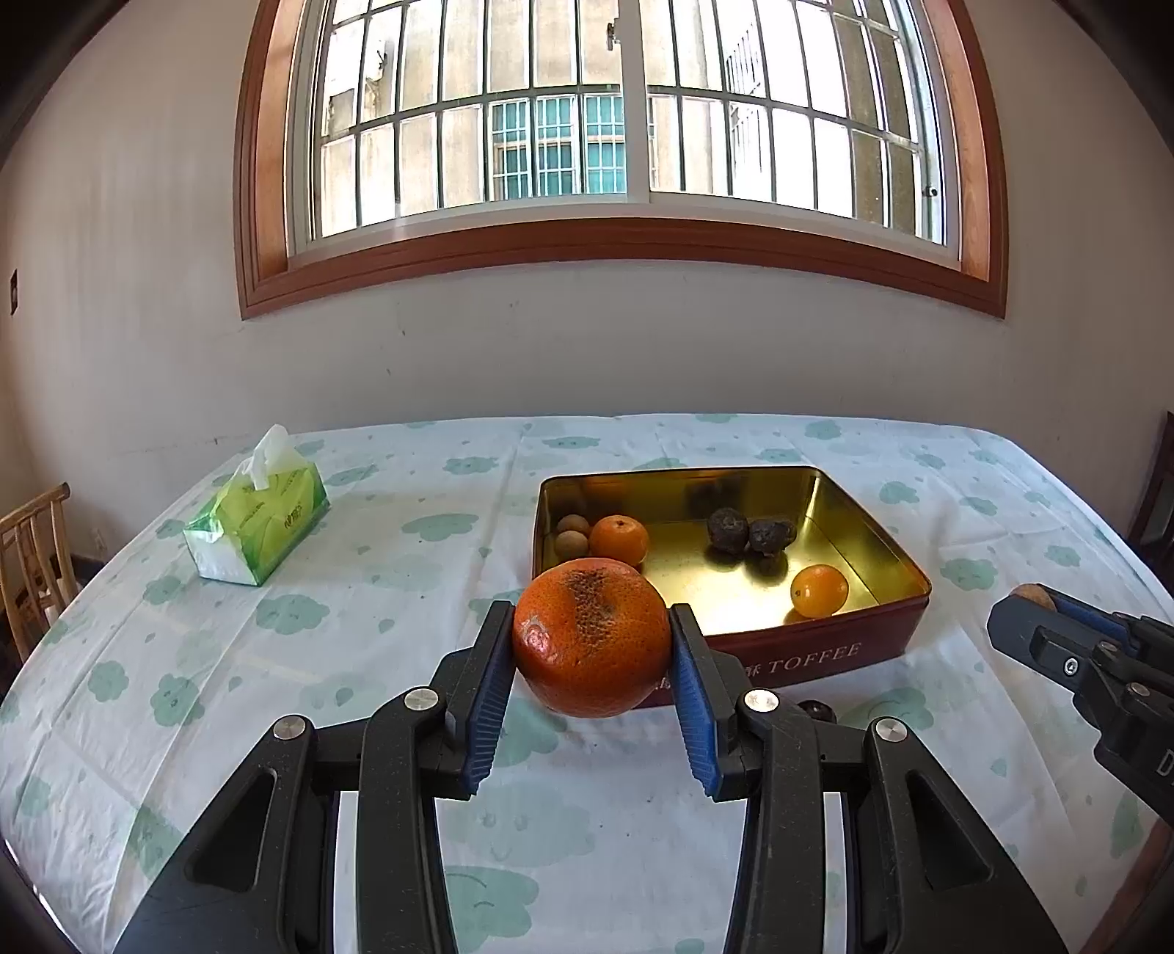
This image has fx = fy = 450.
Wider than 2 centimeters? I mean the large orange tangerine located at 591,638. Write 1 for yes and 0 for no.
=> 1
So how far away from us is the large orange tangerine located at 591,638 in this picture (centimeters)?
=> 10.0 centimeters
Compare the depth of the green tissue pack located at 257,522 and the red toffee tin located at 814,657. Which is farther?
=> The green tissue pack
